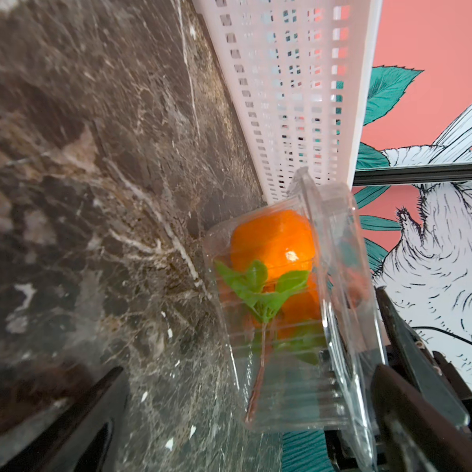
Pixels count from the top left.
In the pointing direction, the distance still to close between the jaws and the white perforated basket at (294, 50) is 147 millimeters.
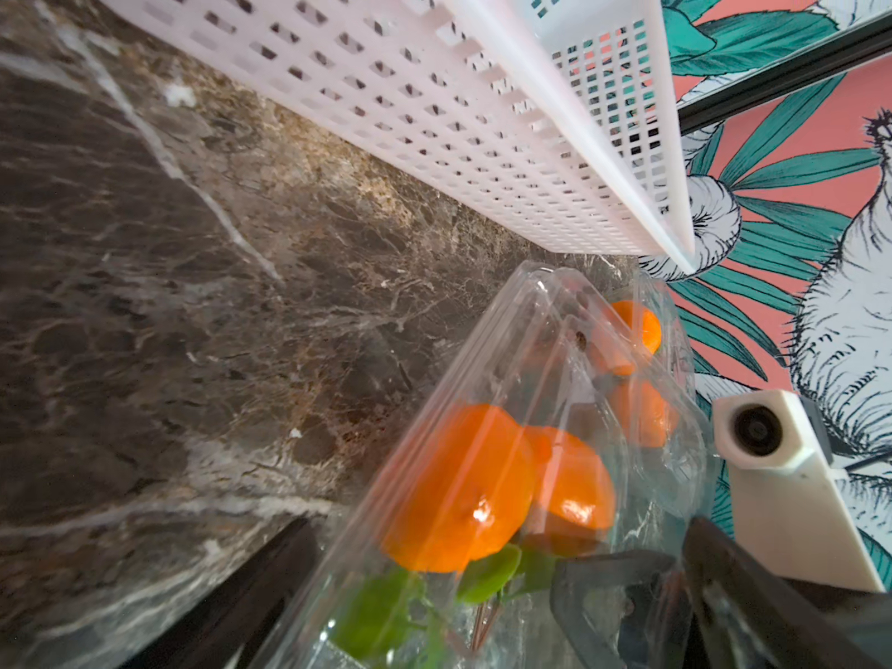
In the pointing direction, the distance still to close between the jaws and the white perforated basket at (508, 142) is 89 millimeters.
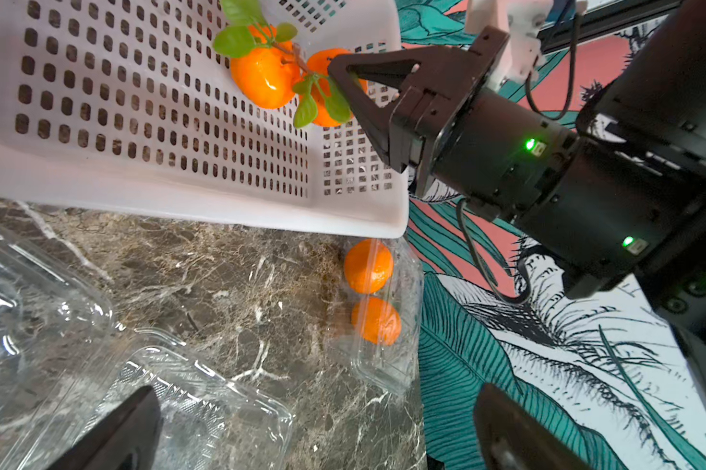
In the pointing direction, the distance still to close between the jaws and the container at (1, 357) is 55 millimeters.
